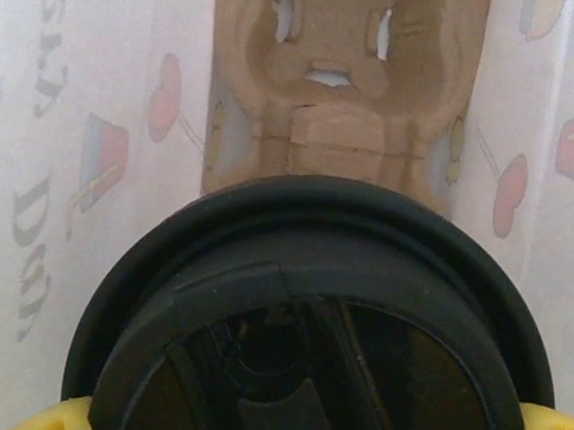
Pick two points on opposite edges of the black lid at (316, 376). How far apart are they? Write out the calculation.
True span ≈ 8.6 cm
Endpoints: (66, 376), (548, 376)
Apparent span = 548 - 66 = 482 px
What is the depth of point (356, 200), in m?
0.096
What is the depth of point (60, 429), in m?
0.080
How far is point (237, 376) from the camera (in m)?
0.079
